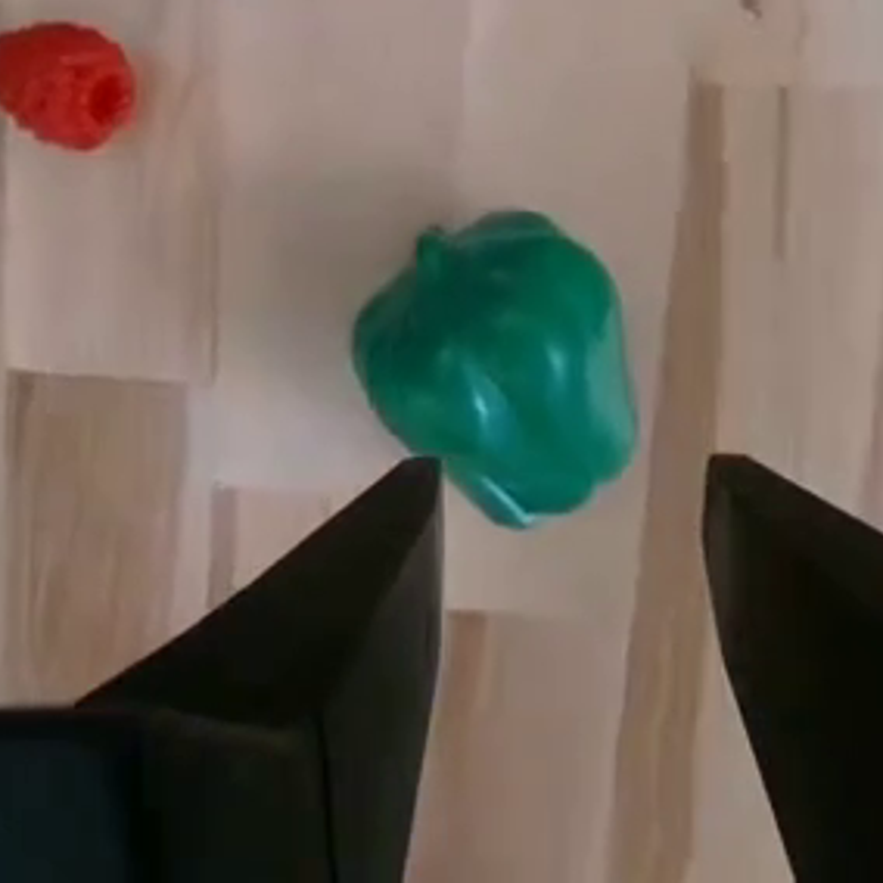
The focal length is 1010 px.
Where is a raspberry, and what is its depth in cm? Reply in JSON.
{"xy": [54, 63], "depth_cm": 17.8}
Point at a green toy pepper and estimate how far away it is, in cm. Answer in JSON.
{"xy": [489, 334], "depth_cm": 16.0}
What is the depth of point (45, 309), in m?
0.205
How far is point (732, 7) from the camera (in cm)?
19.5
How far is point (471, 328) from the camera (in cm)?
16.1
